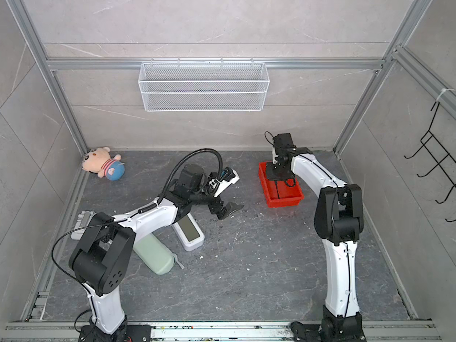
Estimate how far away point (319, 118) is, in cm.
115.0
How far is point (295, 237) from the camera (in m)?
0.96
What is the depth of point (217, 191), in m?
0.77
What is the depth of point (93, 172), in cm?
110.9
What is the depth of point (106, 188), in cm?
109.6
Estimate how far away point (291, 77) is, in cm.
100.1
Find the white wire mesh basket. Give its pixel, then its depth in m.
(162, 90), 0.902 m
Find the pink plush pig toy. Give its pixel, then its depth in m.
(100, 161), 1.090 m
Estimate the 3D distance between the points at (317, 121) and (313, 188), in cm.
57.4
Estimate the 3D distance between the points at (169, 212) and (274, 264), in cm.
46.3
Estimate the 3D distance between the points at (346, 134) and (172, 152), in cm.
78.3
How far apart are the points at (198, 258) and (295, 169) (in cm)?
43.5
